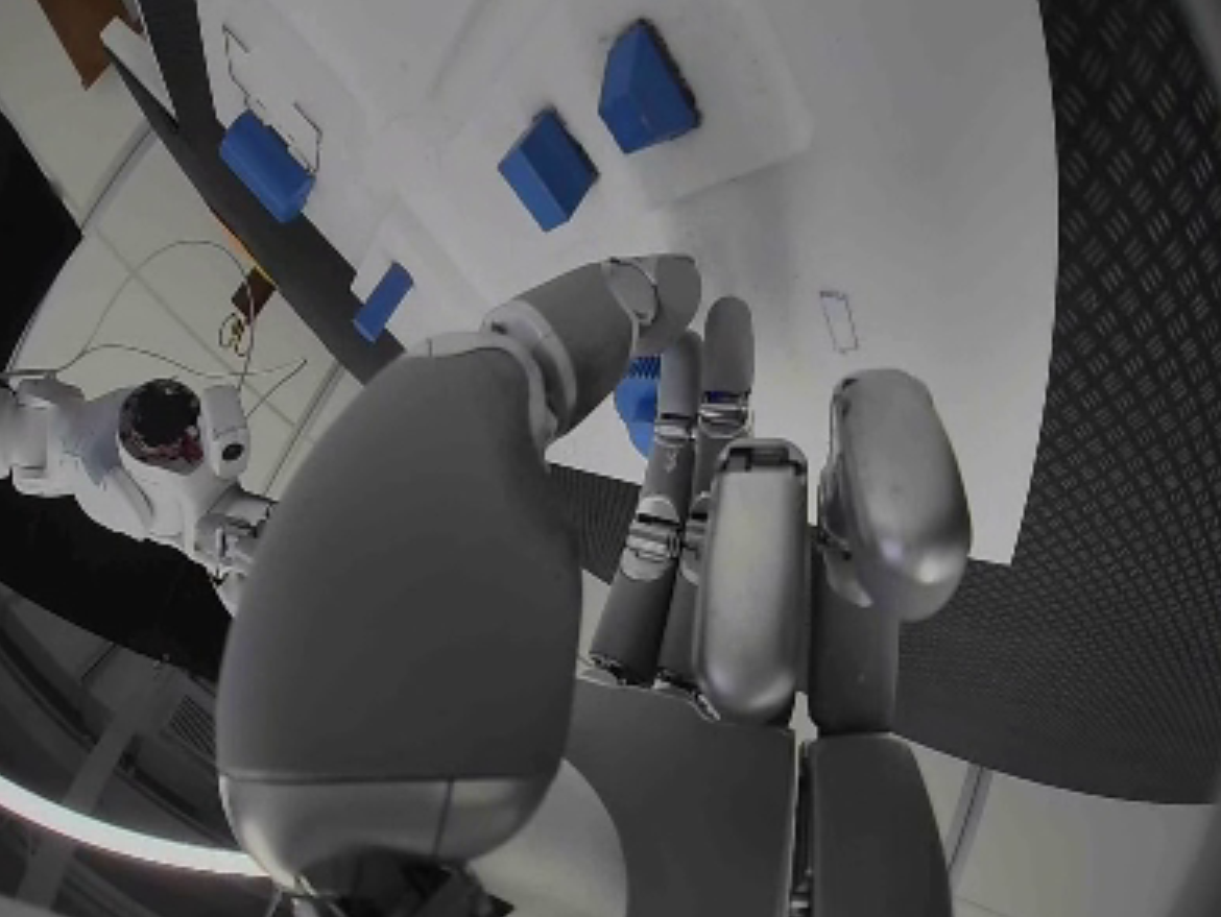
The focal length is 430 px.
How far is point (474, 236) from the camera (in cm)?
18.0
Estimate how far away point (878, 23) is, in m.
0.052
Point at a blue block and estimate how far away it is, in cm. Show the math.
Position in the image: (643, 98)
Endpoints: (614, 48), (664, 139)
Size in the image = √((664 − 614)² + (139 − 48)²) = 104 px
Real size ≈ 1.9 cm
Distance from the camera = focal length × real size ÷ size in the image = 430 × 1.9 ÷ 104 = 7.9 cm
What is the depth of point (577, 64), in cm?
8.7
